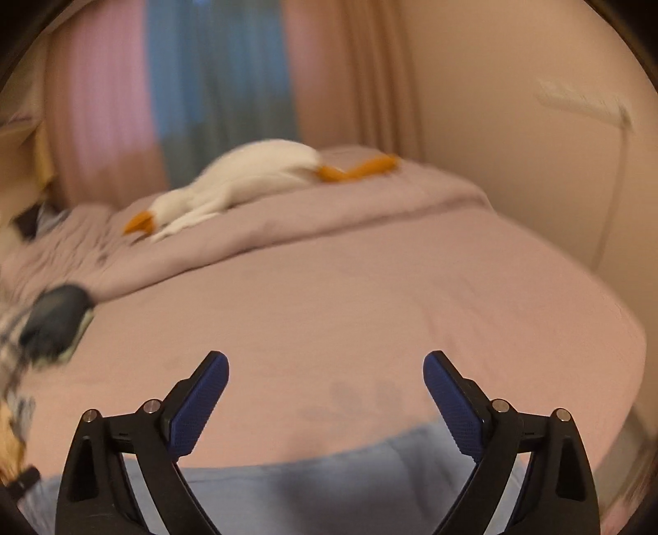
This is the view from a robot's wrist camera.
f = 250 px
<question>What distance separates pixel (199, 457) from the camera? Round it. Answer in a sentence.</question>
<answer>That's 20 cm.</answer>
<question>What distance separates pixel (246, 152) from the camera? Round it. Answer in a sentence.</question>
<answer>That's 69 cm.</answer>
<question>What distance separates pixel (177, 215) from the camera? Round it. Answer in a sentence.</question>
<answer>That's 73 cm.</answer>
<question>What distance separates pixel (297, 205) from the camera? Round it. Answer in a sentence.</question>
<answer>That's 60 cm.</answer>
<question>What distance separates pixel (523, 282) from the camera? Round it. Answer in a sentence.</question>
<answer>That's 33 cm.</answer>
